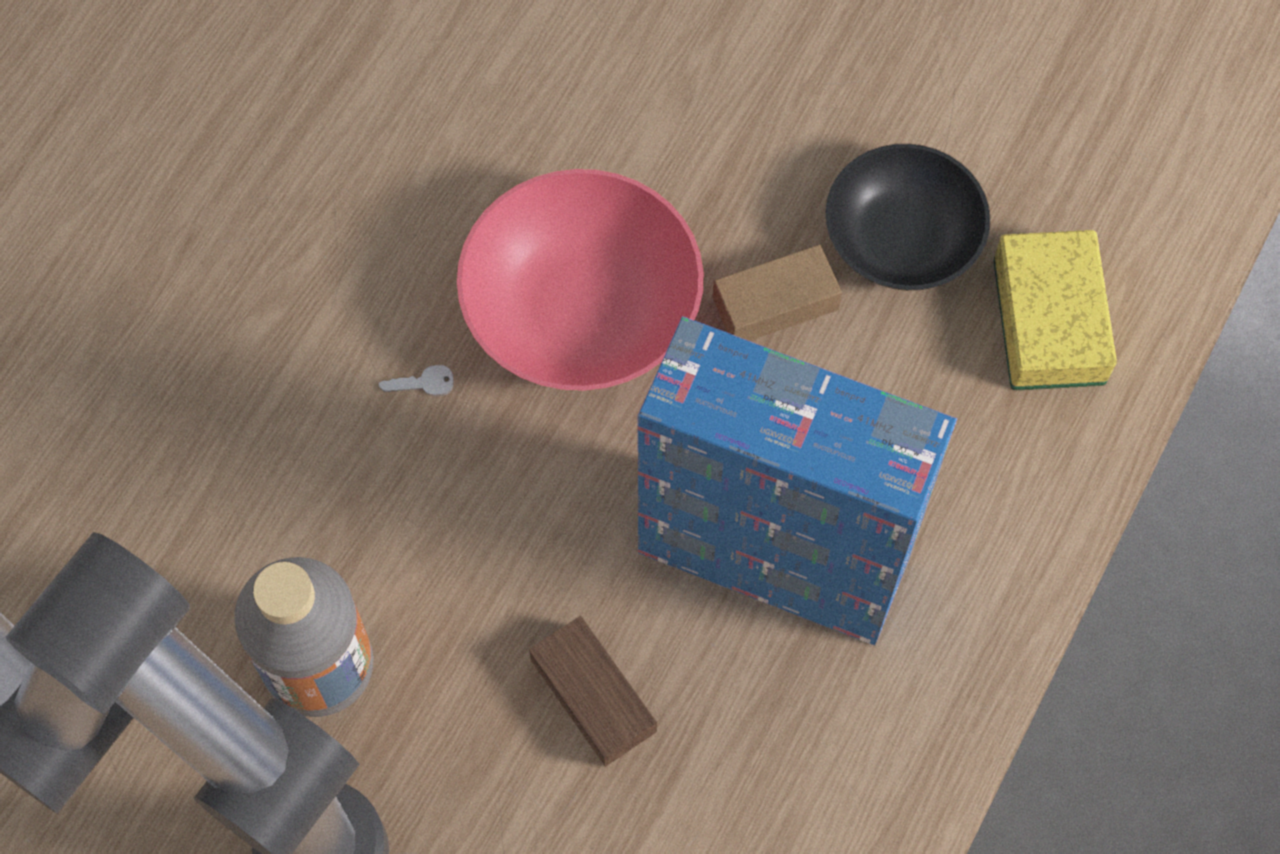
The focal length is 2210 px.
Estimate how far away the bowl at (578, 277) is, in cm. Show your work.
Physical size ≈ 14.4 cm
Opposite edges: (508, 369), (648, 187)
Size in pixels = sqrt((648 - 508)^2 + (369 - 187)^2) = 230 px
Depth = focal length * physical size / size in pixels = 2210 * 14.4 / 230 = 138.4 cm
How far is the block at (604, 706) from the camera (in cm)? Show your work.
Physical size ≈ 8.0 cm
Opposite edges: (553, 633), (633, 747)
Size in pixels = sqrt((633 - 553)^2 + (747 - 633)^2) = 139 px
Depth = focal length * physical size / size in pixels = 2210 * 8.0 / 139 = 127.2 cm
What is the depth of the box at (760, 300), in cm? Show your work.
Physical size ≈ 7.4 cm
Opposite edges: (720, 314), (833, 275)
Size in pixels = sqrt((833 - 720)^2 + (314 - 275)^2) = 120 px
Depth = focal length * physical size / size in pixels = 2210 * 7.4 / 120 = 136.3 cm
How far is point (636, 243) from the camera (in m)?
1.369
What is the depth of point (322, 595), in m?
1.175
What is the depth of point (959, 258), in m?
1.364
